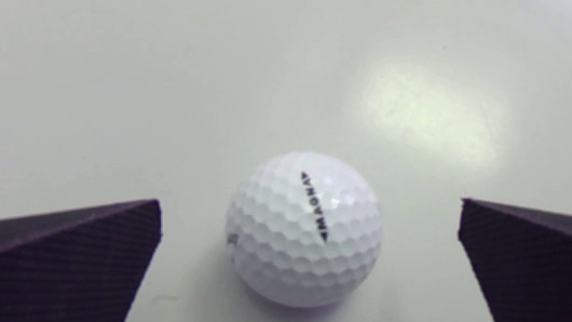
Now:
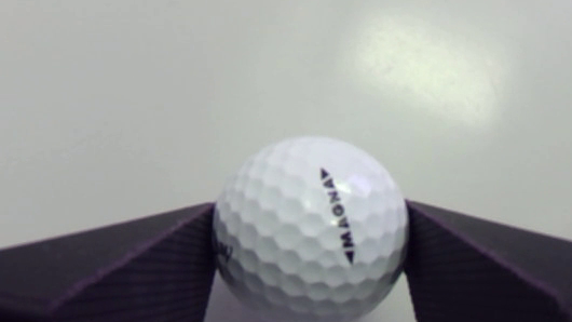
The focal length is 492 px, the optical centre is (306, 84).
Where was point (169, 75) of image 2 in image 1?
[186, 113]
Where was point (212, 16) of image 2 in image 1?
[226, 60]
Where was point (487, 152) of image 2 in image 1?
[483, 188]
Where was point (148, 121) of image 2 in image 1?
[165, 156]
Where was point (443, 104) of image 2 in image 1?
[441, 143]
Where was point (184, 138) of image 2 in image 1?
[199, 173]
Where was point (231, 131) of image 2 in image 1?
[243, 167]
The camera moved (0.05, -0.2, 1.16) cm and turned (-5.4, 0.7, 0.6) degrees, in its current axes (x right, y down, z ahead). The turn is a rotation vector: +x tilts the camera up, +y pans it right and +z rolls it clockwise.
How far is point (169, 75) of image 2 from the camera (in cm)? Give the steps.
Same point in image 1: (186, 113)
Lens distortion: small
Corrected for the turn = (186, 113) rotated by (5.4, -0.7, -0.6) degrees = (180, 68)
Shift in x = 180 - 169 = 11 px
Pixels from centre = 180 - 306 = -126 px
Depth = (focal length * move right - pixels from centre * move ahead) / shift = (492 * 0.05 - (-126) * 1.16) / 11 = (24.6 - (-146.16)) / 11 = 170.76 / 11 = 15.5 cm
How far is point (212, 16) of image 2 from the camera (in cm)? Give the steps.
Same point in image 1: (226, 60)
Lens distortion: small
Corrected for the turn = (226, 60) rotated by (5.4, -0.7, -0.6) degrees = (219, 14)
Shift in x = 219 - 212 = 7 px, too small to triangulate
Depth ~ 17.2 cm
